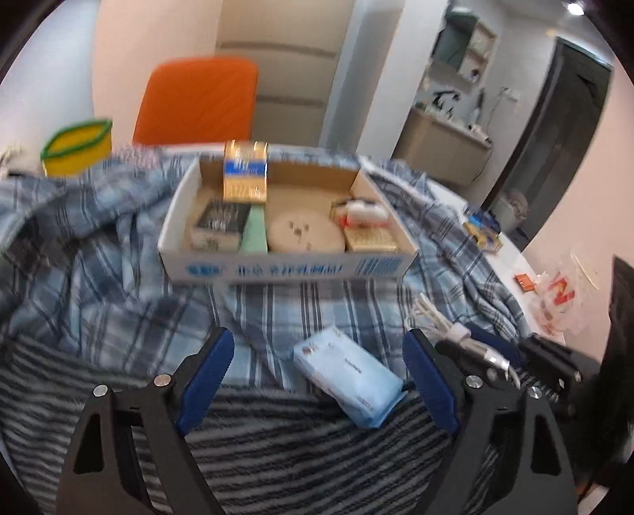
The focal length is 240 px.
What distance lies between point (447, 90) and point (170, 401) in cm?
197.7

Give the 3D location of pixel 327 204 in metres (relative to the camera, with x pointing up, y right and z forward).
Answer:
(0.084, 0.015, 0.332)

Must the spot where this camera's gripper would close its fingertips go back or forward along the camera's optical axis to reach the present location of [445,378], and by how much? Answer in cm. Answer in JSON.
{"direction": "back", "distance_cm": 6.2}

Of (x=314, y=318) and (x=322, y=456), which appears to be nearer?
(x=322, y=456)

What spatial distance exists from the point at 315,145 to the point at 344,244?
99.0 cm

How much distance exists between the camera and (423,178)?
17.38 inches

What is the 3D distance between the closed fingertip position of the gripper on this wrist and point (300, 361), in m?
0.041

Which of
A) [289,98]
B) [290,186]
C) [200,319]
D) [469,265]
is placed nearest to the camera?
[200,319]

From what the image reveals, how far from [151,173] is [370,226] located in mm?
333

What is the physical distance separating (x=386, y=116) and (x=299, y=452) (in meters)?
1.377

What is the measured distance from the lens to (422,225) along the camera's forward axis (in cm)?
34.1

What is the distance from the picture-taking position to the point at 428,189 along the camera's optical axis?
43.0cm

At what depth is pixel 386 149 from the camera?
1.247 m

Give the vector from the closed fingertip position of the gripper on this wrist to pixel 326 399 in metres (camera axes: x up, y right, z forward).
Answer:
(-0.059, 0.008, 0.021)

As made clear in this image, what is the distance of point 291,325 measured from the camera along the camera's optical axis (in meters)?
0.199

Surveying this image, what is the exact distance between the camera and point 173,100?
1.486ft

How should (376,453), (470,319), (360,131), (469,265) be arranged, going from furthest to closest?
(360,131)
(469,265)
(470,319)
(376,453)

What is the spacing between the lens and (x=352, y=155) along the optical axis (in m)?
0.486

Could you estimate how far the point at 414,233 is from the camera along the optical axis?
315 millimetres

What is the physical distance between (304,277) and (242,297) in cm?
5.8

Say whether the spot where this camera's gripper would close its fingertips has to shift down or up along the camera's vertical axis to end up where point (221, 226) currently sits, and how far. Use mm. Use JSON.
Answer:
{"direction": "up", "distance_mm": 69}

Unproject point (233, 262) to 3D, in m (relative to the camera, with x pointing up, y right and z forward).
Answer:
(0.001, -0.066, 0.187)

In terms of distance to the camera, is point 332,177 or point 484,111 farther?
point 484,111

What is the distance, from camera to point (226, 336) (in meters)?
0.103

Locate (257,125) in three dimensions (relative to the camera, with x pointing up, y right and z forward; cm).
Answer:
(61.1, -25.8, 92.6)

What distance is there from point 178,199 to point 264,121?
2.971 ft

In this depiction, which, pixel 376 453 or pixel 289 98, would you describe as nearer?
pixel 376 453
